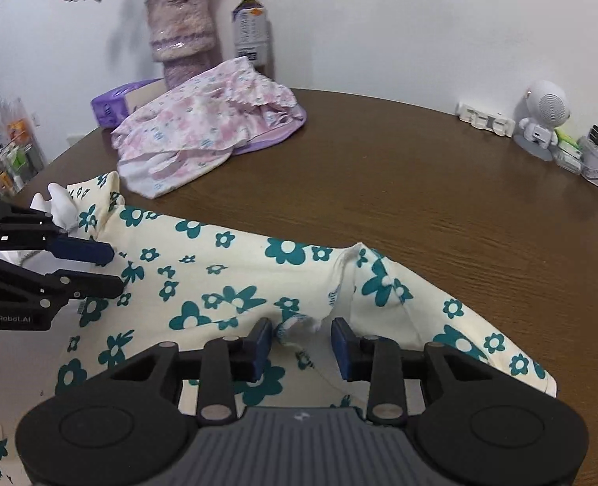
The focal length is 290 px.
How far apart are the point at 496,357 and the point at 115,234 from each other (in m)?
0.299

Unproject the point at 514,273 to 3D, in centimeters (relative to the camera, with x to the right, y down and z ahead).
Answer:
(17.7, 2.3, 19.4)

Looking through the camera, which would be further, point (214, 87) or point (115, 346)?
point (214, 87)

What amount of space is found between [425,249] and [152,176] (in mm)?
274

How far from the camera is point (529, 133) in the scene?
0.355 metres

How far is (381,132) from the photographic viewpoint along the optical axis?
36.5cm

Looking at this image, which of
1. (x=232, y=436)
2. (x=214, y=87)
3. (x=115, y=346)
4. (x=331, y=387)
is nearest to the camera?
(x=232, y=436)

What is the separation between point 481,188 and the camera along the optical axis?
0.911 ft

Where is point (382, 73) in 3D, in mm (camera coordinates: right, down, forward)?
(148, -309, 454)

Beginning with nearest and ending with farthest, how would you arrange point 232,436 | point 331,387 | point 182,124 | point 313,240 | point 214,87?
point 232,436
point 331,387
point 313,240
point 182,124
point 214,87

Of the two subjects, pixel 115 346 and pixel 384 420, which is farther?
pixel 115 346

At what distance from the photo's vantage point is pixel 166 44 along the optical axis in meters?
0.422

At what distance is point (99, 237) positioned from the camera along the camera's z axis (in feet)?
0.756

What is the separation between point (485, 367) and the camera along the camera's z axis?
0.067m

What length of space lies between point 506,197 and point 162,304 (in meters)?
0.349

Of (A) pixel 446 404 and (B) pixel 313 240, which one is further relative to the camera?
(B) pixel 313 240

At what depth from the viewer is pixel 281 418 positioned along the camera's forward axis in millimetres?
53

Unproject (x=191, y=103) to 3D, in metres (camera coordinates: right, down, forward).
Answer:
(-0.127, -0.166, 0.304)

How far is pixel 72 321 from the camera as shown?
0.558 feet

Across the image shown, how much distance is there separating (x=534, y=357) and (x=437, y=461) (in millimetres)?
177

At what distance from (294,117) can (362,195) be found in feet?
0.561

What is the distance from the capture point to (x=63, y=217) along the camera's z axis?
0.247 metres

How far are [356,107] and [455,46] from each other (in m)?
0.217
